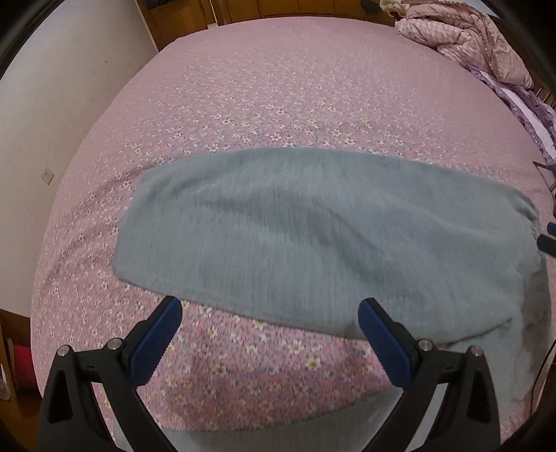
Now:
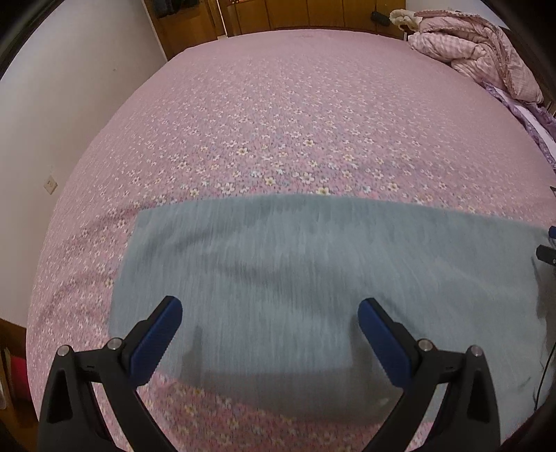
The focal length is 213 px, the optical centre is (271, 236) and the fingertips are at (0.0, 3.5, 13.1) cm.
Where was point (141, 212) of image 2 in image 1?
[143, 172]
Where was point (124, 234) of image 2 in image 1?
[129, 191]
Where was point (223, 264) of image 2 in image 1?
[208, 200]
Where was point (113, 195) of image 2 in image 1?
[118, 164]
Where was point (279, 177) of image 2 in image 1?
[254, 137]
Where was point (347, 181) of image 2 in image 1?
[308, 138]
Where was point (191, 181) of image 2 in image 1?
[185, 145]
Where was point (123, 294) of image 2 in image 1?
[127, 235]
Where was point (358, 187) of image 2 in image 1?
[318, 142]
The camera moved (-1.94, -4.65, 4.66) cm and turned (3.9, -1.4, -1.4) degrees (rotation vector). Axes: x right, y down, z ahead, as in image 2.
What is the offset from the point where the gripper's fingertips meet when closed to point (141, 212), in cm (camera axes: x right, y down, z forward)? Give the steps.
In image 1: (143, 172)
Lens distortion: too large to triangulate
Depth ≈ 19.9 cm
Right of the camera ≈ -14.1 cm
Down from the camera ≈ -2.5 cm
From the fingertips = (right, down, depth) - fingertips = (-14.1, -2.5, 19.9) - (0.0, 3.5, 13.1) = (-14.1, -6.0, 6.8) cm
Would closing now pinch that exact spot? no
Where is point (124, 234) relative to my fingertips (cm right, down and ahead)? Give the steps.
In image 1: (129, 191)
Lens distortion: too large to triangulate
Depth ≈ 19.2 cm
Right of the camera ≈ -16.0 cm
Down from the camera ≈ -0.2 cm
From the fingertips = (right, down, depth) - fingertips = (-16.0, -0.2, 19.2) - (0.0, 3.5, 13.1) = (-16.0, -3.7, 6.1) cm
Would closing now pinch that exact spot? no
